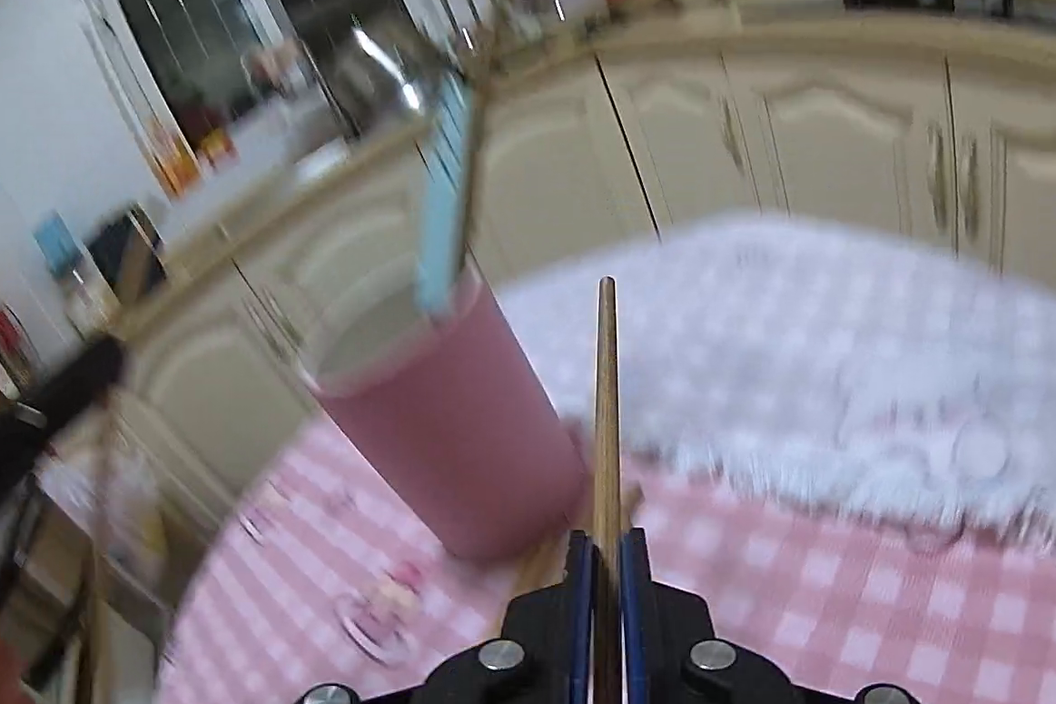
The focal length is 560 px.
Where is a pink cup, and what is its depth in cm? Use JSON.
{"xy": [443, 406], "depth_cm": 18.8}
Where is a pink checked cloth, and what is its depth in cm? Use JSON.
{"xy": [972, 623], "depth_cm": 14.7}
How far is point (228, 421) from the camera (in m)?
1.01
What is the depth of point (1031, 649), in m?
0.13
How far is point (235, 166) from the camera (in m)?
1.24
